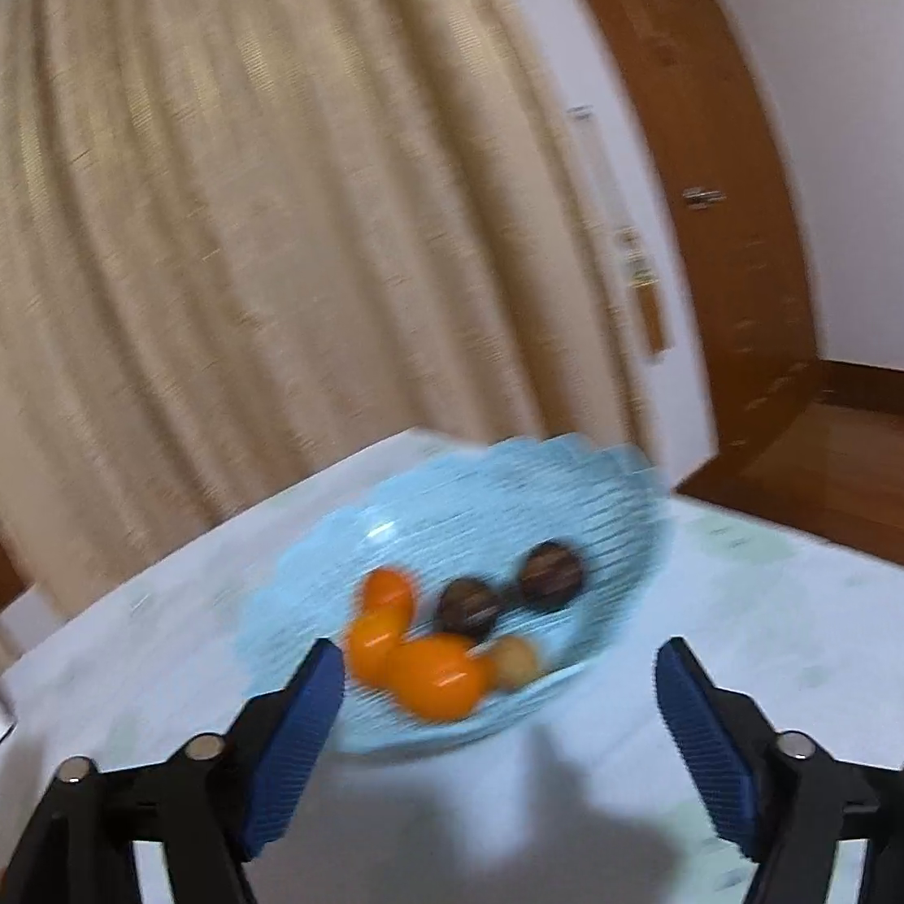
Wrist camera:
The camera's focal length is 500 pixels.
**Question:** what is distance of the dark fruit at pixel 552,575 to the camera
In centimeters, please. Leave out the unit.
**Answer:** 24.1

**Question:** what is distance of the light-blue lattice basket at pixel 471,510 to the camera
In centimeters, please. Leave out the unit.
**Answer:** 32.0

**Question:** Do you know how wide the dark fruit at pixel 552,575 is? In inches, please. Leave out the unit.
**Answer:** 1.4

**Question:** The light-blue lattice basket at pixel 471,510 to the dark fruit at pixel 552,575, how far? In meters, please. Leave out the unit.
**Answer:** 0.096

